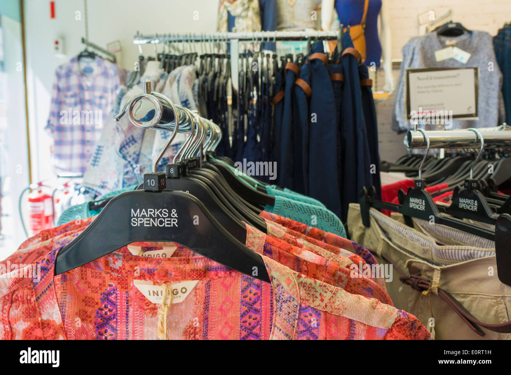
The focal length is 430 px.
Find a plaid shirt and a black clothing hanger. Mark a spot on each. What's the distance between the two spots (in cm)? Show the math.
Plaid shirt: at (80, 111), depth: about 272.3 cm
Black clothing hanger: at (175, 231), depth: about 92.2 cm
Difference across the image: about 108.7 cm
Depth difference = 272.3 - 92.2 = 180.1 cm
Straight-line distance = sqrt(difference across the image^2 + depth difference^2) = sqrt(108.7^2 + 180.1^2) = 210.4 cm
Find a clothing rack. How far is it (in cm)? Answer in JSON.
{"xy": [238, 39], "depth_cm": 211.2}
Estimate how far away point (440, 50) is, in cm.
279.8
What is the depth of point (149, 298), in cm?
99.0
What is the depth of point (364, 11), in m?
2.73
